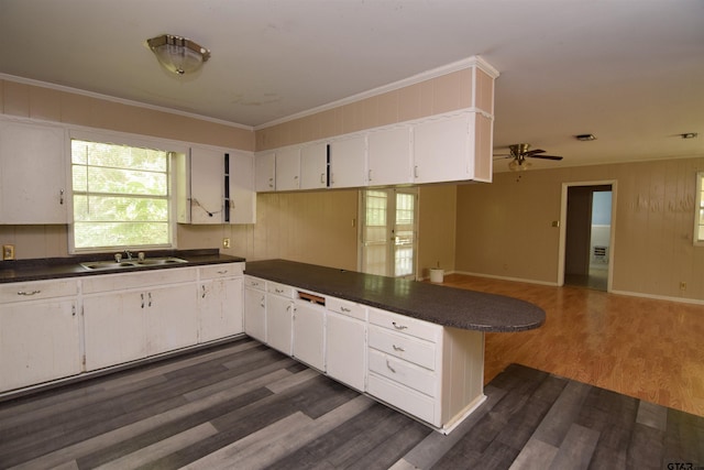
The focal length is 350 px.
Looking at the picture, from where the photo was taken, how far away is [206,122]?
3865 millimetres

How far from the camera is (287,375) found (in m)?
3.02

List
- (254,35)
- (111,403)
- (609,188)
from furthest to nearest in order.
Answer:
(609,188) → (111,403) → (254,35)

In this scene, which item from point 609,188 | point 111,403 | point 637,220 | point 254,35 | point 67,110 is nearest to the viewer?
point 254,35

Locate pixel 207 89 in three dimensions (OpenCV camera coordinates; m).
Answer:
(-1.23, -1.24, 2.99)

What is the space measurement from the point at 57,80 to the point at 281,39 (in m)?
2.09

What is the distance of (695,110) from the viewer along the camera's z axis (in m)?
3.38

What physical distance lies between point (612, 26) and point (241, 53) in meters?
2.20

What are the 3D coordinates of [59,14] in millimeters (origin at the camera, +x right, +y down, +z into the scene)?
(-1582, -1192, 1900)

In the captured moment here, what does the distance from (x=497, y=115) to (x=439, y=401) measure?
286 cm

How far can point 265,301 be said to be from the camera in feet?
11.6

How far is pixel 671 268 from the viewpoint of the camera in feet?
19.8

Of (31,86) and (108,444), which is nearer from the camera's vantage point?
(108,444)

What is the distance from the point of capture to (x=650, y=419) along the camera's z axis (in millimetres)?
2463

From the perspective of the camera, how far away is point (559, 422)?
2.42 m

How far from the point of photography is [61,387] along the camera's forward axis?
9.10 feet

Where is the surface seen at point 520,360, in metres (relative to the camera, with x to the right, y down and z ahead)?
(1.67, 1.24, 3.46)

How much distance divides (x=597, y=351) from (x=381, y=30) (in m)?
3.82

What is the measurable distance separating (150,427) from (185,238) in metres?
2.07

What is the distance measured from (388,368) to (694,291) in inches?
254

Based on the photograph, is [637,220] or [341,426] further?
[637,220]

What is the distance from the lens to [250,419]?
93.7 inches

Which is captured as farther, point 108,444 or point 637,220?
point 637,220
